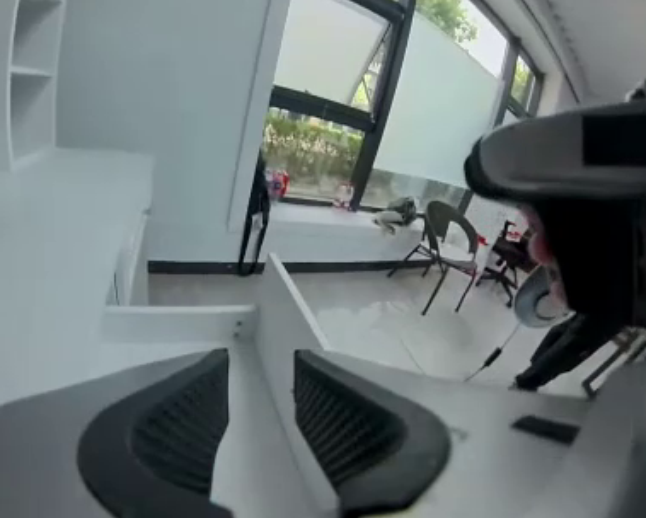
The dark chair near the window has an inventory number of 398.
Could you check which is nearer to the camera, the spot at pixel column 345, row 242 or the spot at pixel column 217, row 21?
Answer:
the spot at pixel column 217, row 21
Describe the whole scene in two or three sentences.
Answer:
A gripper with two black ribbed fingers is held over an open white drawer in a bright room. Beyond it are a pale tiled floor, a dark chair and large black-framed windows with greenery outside. White furniture with shelves stands on the left, and a dark device blocks part of the view on the right.
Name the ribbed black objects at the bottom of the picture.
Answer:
gripper fingers
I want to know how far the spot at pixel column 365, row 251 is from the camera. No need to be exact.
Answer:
2.09 m
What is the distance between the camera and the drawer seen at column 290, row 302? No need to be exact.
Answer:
0.37 m
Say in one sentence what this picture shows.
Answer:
It shows a gripper's view of an open white drawer in a bright room with large windows and a chair in the background.
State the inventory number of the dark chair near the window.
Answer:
398
